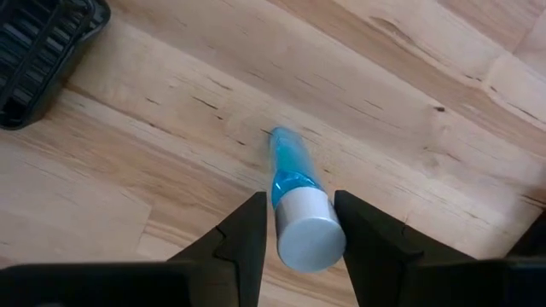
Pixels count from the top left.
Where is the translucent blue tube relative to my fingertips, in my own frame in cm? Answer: Left 0.6 centimetres; up 1.0 centimetres; forward 3.3 centimetres.
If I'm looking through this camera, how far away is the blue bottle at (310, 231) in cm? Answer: Approx. 8.3 centimetres.
